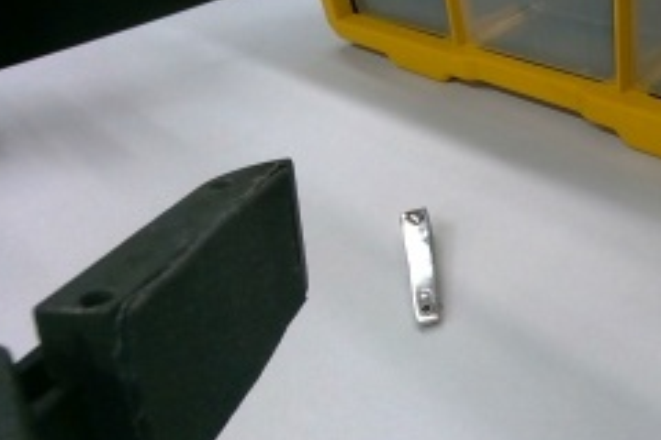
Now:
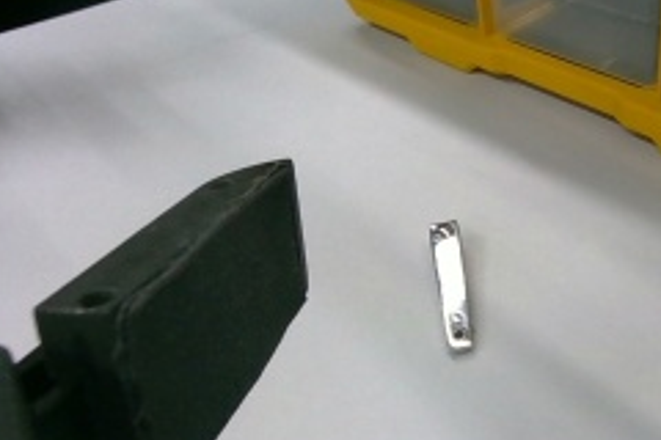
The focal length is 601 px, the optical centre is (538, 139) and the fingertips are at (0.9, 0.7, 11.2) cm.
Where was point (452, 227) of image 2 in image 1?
[421, 215]
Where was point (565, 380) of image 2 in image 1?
[527, 346]
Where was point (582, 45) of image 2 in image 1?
[550, 49]
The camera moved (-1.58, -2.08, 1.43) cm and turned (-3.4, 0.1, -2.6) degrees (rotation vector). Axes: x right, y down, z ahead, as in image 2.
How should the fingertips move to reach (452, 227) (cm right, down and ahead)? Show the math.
Same point in image 1: (421, 215)
Lens distortion: small
Without the rotation = (421, 215) rotated by (3.4, -0.1, 2.6) degrees = (418, 174)
Disparity in y = 174 - 227 = -53 px
Pixels from centre = 174 - 139 = 35 px
Depth = (focal length × move down - pixels from centre × move ahead) / disparity = (601 × (-2.08) - 35 × 1.43) / (-53) = (-1250.08 - 50.05) / (-53) = -1300.13 / (-53) = 24.5 cm
Right of the camera = (x - centre x) × depth / focal length = (452 - 538) × 24.5 / 601 = -3.5 cm
Down from the camera = (y - centre y) × depth / focal length = (227 - 139) × 24.5 / 601 = 3.6 cm
From the fingertips = (right, down, depth) - fingertips = (-3.5, 3.6, 24.5) - (0.9, 0.7, 11.2) = (-4.4, 2.9, 13.3) cm
Between the fingers? no
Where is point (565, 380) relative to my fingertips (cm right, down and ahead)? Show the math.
Same point in image 1: (527, 346)
Lens distortion: small
Without the rotation = (527, 346) rotated by (3.4, -0.1, 2.6) degrees = (518, 306)
Disparity in y = 306 - 380 = -74 px
Pixels from centre = 306 - 139 = 167 px
Depth = (focal length × move down - pixels from centre × move ahead) / disparity = (601 × (-2.08) - 167 × 1.43) / (-74) = (-1250.08 - 238.81) / (-74) = -1488.89 / (-74) = 20.1 cm
Right of the camera = (x - centre x) × depth / focal length = (565 - 538) × 20.1 / 601 = 0.9 cm
Down from the camera = (y - centre y) × depth / focal length = (380 - 139) × 20.1 / 601 = 8.1 cm
From the fingertips = (right, down, depth) - fingertips = (0.9, 8.1, 20.1) - (0.9, 0.7, 11.2) = (0.0, 7.4, 8.9) cm
Between the fingers? no
